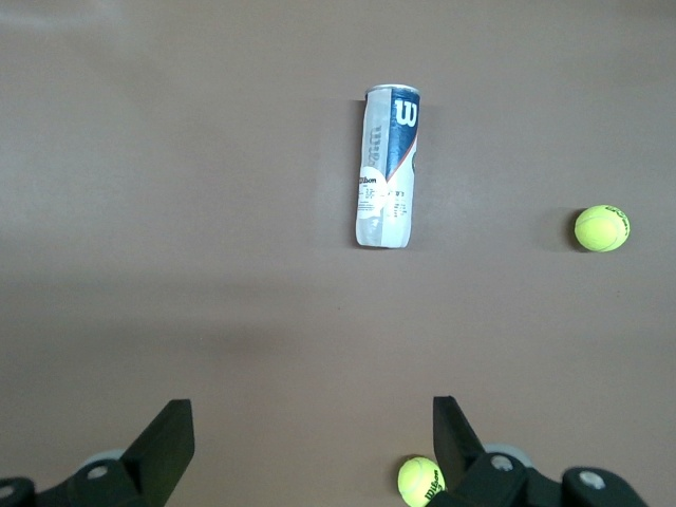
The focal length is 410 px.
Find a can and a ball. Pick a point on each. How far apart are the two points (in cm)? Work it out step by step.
Can: pixel (393, 105), depth: about 52.5 cm
Ball: pixel (602, 226), depth: about 56.2 cm
Gap across the image: about 33.3 cm
Depth gap = 56.2 - 52.5 = 3.7 cm
Straight-line distance = sqrt(gap across the image^2 + depth gap^2) = sqrt(33.3^2 + 3.7^2) = 33.5 cm
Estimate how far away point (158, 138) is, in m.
0.580
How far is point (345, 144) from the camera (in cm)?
59.4
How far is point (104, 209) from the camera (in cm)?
58.4
